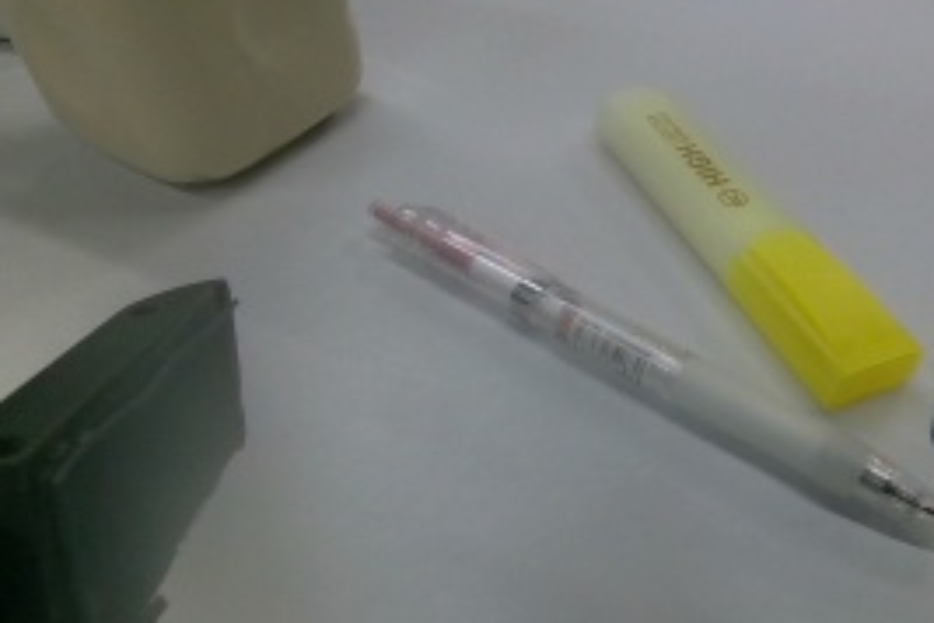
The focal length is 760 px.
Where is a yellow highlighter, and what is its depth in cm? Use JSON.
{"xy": [753, 243], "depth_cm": 17.9}
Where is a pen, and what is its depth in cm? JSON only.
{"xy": [652, 365], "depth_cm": 16.1}
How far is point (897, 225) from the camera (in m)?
0.204
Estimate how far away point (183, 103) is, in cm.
20.0
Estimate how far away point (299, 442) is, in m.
0.158
